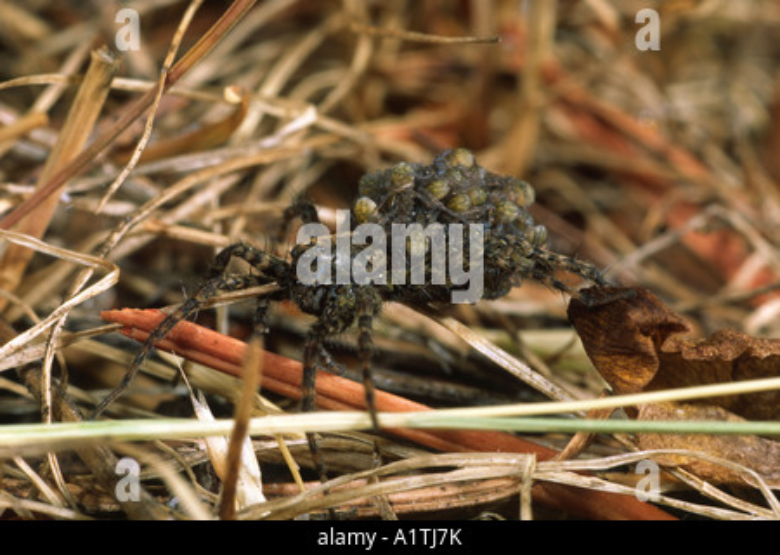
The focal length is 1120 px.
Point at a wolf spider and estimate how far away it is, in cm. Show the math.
Position in the image: (366, 302)
Edge pixels: (96, 410), (533, 198)
Size in pixels = sqrt((533 - 96)^2 + (410 - 198)^2) = 486 px
True size ≈ 1.5 cm
Distance = focal length * true size / size in pixels = 1120 * 1.5 / 486 = 3.5 cm
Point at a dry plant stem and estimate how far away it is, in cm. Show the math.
Position in the image: (356, 398)
Edge pixels: (101, 314), (668, 517)
Size in pixels = sqrt((668 - 101)^2 + (517 - 314)^2) = 602 px
True size ≈ 1.7 cm
Distance = focal length * true size / size in pixels = 1120 * 1.7 / 602 = 3.2 cm
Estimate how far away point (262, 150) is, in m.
0.04
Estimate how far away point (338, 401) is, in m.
0.03
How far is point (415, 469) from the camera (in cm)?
3.0
